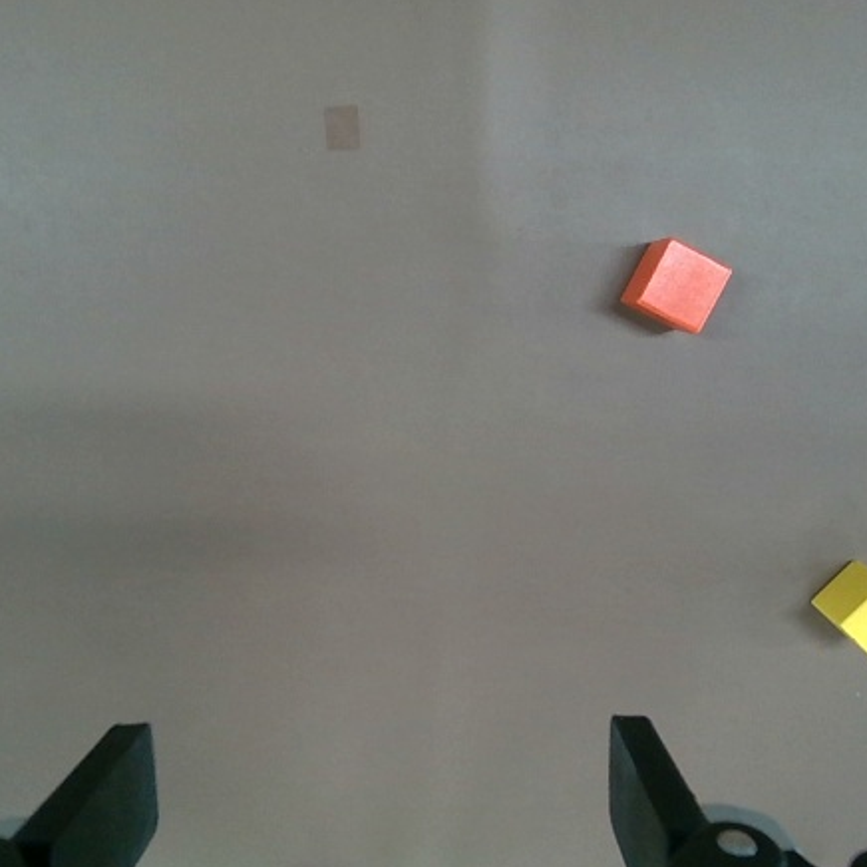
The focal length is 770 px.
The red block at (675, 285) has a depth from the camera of 517 mm.
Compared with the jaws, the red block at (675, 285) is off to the right.
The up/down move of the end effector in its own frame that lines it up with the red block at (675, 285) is 136 mm up.
